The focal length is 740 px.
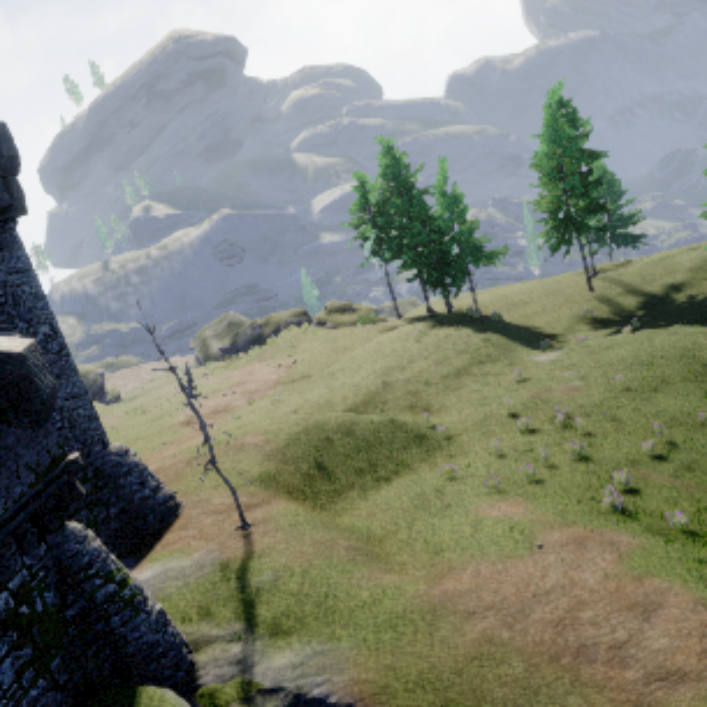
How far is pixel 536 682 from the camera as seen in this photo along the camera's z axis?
17.0m

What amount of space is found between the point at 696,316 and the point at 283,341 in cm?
3302

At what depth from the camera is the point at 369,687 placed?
697 inches

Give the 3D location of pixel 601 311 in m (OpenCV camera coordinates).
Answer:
(15.81, -2.50, 50.36)

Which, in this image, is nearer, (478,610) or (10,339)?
(10,339)

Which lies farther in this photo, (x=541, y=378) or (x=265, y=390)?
(x=265, y=390)

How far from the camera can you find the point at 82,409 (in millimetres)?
27157

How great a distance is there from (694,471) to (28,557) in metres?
21.6

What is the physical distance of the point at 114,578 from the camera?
59.5 ft

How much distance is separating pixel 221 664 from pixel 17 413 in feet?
28.3

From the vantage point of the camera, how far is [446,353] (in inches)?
1695

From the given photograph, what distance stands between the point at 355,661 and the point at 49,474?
8.97m

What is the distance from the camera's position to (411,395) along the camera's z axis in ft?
128

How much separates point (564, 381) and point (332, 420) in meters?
11.1

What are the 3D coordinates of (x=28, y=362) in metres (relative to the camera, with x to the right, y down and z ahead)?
(-7.59, 0.25, 16.59)

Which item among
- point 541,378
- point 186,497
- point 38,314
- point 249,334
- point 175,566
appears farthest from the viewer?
point 249,334

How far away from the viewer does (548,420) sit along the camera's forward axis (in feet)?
106

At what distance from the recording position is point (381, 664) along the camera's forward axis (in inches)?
720

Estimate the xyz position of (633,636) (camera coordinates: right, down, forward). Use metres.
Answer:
(6.25, 6.46, 17.17)

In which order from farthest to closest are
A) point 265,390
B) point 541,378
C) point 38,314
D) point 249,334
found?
point 249,334 > point 265,390 > point 541,378 > point 38,314

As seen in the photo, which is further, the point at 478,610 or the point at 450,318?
the point at 450,318

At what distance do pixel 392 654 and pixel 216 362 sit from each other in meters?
61.3

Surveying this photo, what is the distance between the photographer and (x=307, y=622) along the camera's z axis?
20268 millimetres
